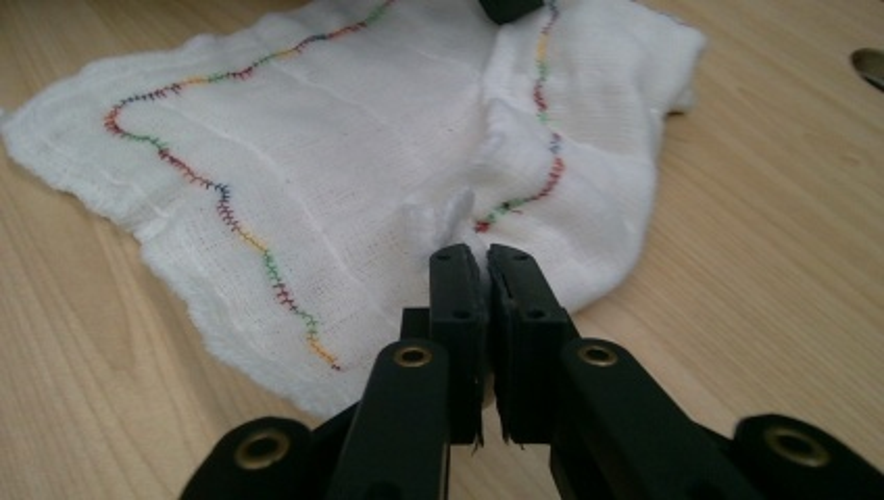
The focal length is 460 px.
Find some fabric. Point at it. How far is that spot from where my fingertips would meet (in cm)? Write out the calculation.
Where the fingertips would meet: pixel (477, 276), depth ≈ 11.2 cm
Fabric: pixel (359, 134), depth ≈ 18.0 cm
Ahead = object depth - fingertip depth = 18.0 - 11.2 = 6.8 cm
Right of the fingertips ≈ -4.1 cm
Down from the fingertips ≈ -5.2 cm
Total distance = √(ahead² + right² + down²) = √(6.8² + (-4.1)² + (-5.2)²) = 9.5 cm
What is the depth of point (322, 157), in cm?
17.0
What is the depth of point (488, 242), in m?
0.15
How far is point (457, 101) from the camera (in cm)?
19.2
